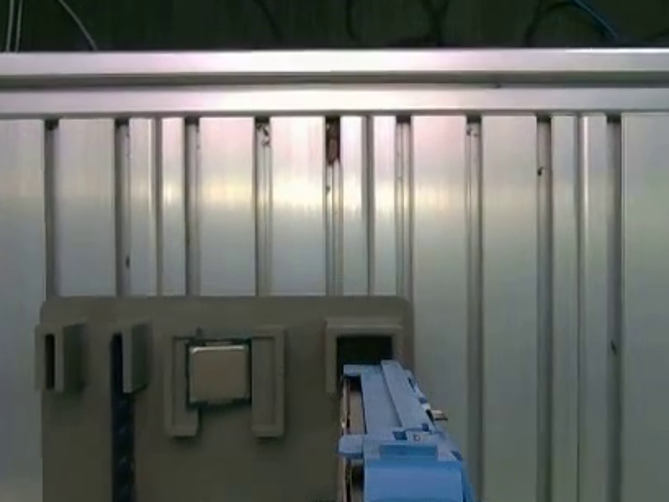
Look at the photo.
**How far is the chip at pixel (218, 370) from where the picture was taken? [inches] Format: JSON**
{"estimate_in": 13.8}

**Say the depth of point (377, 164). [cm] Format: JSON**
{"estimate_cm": 37.1}

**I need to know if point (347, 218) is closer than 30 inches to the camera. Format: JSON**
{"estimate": true}

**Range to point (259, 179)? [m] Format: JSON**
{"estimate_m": 0.375}

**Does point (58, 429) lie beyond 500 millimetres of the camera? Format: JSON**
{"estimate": false}

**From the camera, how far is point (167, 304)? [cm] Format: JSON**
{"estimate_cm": 36.1}

